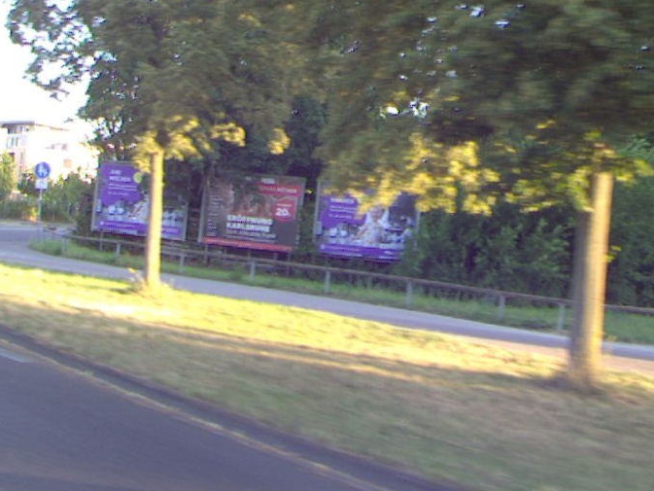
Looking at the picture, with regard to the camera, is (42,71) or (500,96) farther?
(42,71)

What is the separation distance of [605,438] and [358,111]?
610cm

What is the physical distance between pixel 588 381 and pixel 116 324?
6306 millimetres

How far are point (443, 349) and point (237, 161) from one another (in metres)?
19.4

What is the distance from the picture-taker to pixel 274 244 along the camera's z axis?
35.0m

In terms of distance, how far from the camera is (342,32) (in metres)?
12.0

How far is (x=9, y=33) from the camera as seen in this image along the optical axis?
19.0 m

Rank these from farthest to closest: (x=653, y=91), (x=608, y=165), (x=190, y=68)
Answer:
(x=190, y=68)
(x=608, y=165)
(x=653, y=91)

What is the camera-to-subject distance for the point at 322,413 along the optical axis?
8076mm

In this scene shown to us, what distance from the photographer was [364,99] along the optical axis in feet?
45.1

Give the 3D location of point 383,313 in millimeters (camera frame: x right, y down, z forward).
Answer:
(1251, 1466, 21569)

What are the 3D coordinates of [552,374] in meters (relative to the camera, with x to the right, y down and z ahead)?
(3.25, 1.80, 14.00)

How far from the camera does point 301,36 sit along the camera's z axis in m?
12.2

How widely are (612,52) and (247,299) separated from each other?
13.2 metres

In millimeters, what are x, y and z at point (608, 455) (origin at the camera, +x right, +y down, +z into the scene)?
(2433, 1748, 8387)

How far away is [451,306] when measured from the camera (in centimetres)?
2615

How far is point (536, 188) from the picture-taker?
12.7 metres

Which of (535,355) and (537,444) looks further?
(535,355)

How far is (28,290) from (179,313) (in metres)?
2.77

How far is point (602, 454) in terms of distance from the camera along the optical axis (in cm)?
839

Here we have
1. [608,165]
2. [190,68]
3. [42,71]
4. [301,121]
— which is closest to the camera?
[608,165]

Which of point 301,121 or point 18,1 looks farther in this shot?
point 301,121

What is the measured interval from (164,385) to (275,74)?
11.5 m
